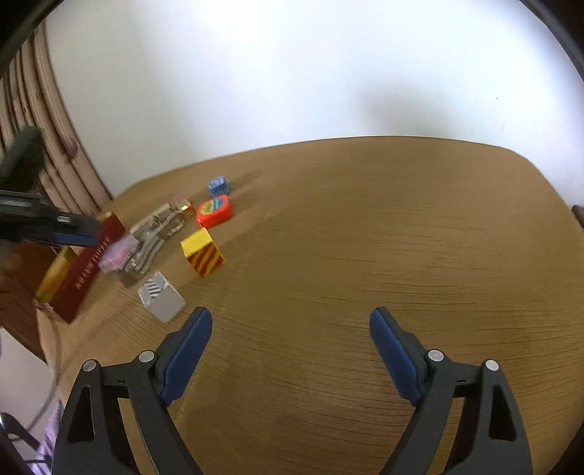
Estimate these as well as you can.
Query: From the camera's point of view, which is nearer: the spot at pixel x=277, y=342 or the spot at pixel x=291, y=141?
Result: The spot at pixel x=277, y=342
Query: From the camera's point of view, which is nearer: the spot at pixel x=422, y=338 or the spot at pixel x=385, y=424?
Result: The spot at pixel x=385, y=424
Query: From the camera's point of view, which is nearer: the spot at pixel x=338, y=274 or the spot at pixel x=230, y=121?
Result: The spot at pixel x=338, y=274
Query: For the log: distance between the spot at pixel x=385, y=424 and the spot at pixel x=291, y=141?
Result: 50.2 cm
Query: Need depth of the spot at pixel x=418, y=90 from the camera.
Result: 29.2 cm
